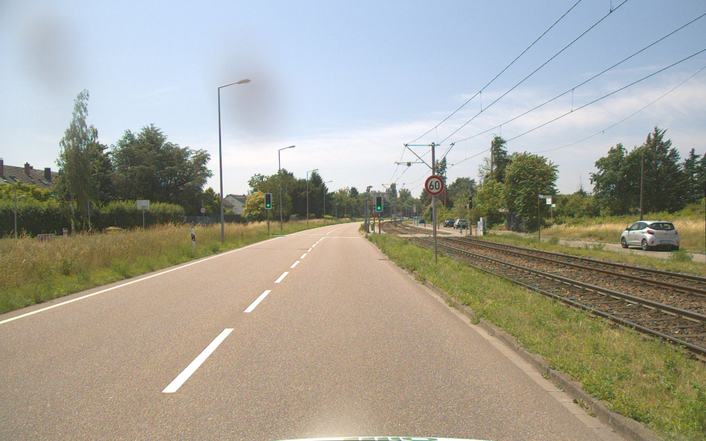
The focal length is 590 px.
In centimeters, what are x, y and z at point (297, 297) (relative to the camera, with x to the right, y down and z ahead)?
(-116, 144, 1118)

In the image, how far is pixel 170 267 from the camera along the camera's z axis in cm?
1801

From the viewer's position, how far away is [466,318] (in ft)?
29.3

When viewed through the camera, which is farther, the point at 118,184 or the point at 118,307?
the point at 118,184

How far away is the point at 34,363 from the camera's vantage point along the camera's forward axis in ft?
20.4

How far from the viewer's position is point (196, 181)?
232 ft

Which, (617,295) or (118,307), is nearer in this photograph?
(118,307)

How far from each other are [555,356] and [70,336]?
5854 mm

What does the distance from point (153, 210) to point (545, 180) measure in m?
39.6

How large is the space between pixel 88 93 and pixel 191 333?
1836 inches

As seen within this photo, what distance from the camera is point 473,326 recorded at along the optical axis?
818 cm

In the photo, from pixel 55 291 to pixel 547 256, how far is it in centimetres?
2018

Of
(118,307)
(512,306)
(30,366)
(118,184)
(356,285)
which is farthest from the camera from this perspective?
(118,184)

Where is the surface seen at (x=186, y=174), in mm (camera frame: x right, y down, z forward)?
(-21007, -4986, 72207)

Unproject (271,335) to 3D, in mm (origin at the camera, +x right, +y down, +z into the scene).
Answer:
(-1117, 1439, 7557)

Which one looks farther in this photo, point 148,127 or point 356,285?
point 148,127

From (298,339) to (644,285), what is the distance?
35.7ft

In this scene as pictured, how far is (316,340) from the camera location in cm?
724

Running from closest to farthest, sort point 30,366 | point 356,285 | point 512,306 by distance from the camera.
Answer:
point 30,366, point 512,306, point 356,285

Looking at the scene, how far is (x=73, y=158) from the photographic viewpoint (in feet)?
156

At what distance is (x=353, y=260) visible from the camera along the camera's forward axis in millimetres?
21348

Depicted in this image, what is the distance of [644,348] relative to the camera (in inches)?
258

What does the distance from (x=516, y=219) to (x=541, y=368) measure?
200ft
